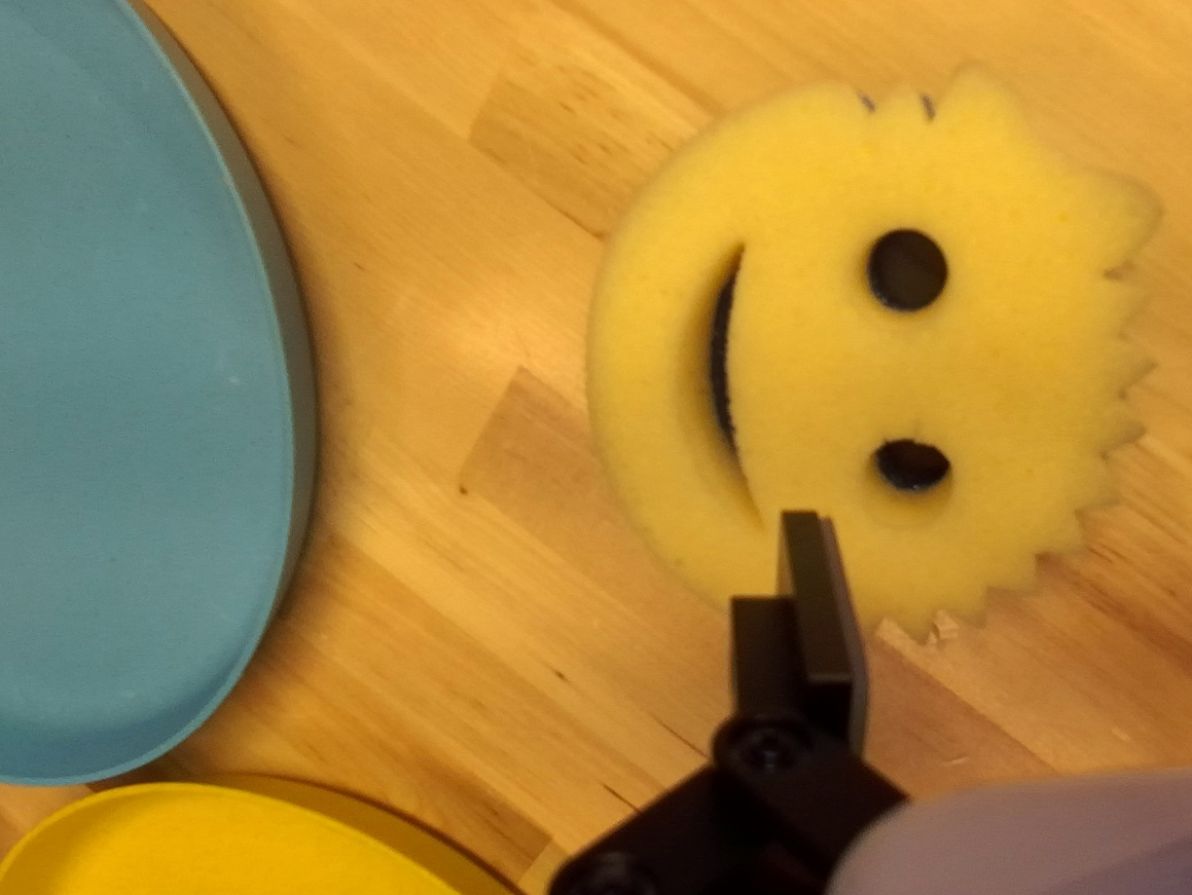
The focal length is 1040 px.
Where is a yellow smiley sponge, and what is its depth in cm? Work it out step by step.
Position in the image: (971, 369)
Edges: (594, 303), (1138, 379)
Size in the image = √((1138 - 594)² + (379 - 303)²) = 549 px
Real size ≈ 9.5 cm
Distance from the camera = focal length · real size / size in the image = 1040 · 9.5 / 549 = 18.0 cm
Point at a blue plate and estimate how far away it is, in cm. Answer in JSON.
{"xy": [17, 390], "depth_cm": 29.1}
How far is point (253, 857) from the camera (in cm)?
31.8
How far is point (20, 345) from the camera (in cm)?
28.5
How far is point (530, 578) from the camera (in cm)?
26.2
